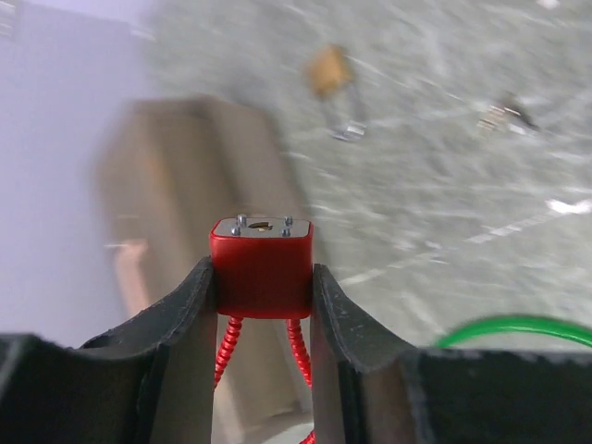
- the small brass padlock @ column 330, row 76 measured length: 11.7 centimeters
